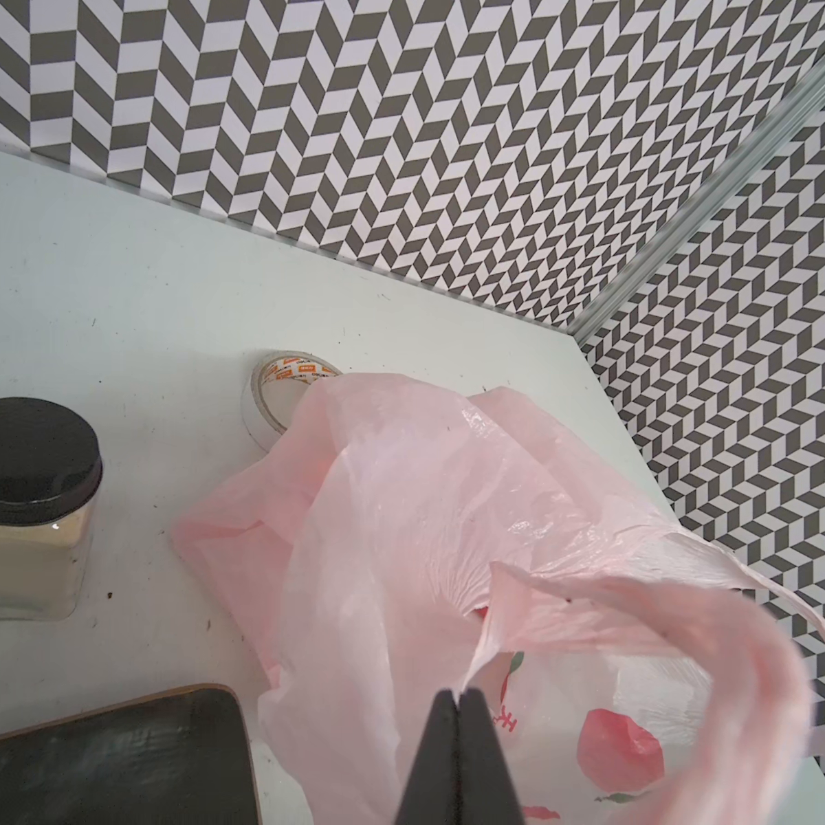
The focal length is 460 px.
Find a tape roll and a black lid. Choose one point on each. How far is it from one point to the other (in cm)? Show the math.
Tape roll: at (284, 373), depth ≈ 38.0 cm
Black lid: at (18, 448), depth ≈ 16.0 cm
Difference across the image ≈ 5.9 cm
Depth difference = 38.0 - 16.0 = 22.0 cm
Straight-line distance = √(difference across the image² + depth difference²) = √(5.9² + 22.0²) = 22.8 cm
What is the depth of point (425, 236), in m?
0.569
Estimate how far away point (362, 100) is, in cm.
42.5
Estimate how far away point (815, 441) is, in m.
0.608
